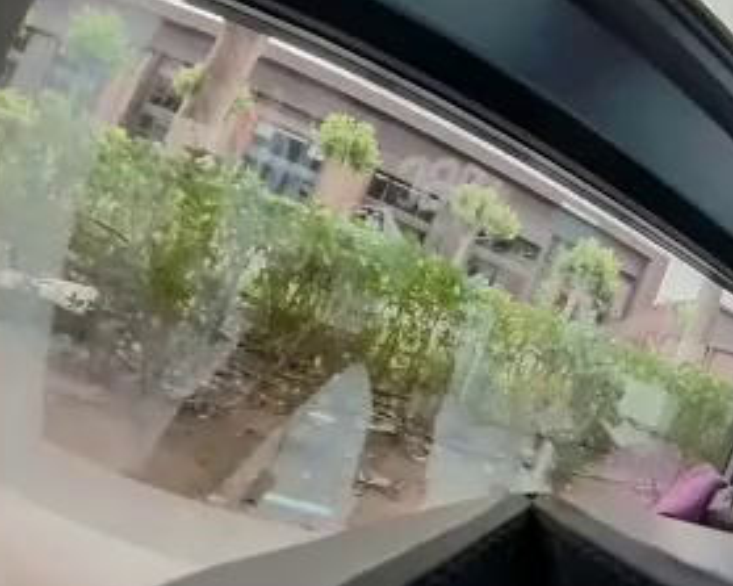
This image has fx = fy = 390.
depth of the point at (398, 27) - 198 millimeters
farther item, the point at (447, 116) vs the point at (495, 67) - The point at (447, 116)
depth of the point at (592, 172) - 231 millimeters
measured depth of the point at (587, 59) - 172 millimeters
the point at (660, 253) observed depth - 281 millimeters
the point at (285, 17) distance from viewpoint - 223 millimeters
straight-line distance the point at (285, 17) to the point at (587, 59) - 176 millimeters
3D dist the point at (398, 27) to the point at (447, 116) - 71 millimeters
